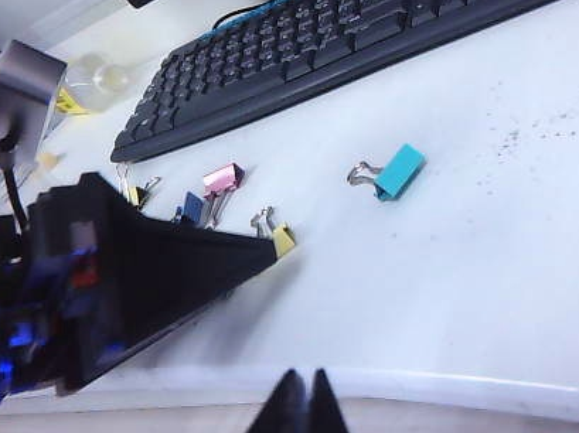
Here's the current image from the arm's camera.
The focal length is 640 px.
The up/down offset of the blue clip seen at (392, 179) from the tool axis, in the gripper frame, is 93 millimeters down.
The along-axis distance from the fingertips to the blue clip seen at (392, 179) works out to 178 millimeters.
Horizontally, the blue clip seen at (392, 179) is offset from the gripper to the right.
